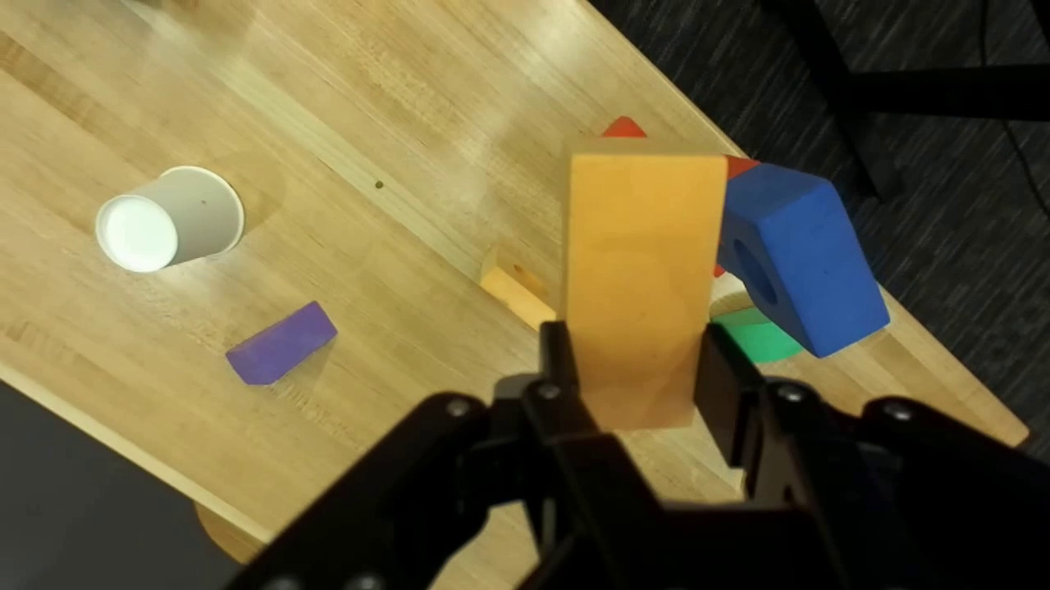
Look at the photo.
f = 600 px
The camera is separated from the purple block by 530 mm.
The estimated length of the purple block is 95 mm.
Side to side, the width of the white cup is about 70 mm.
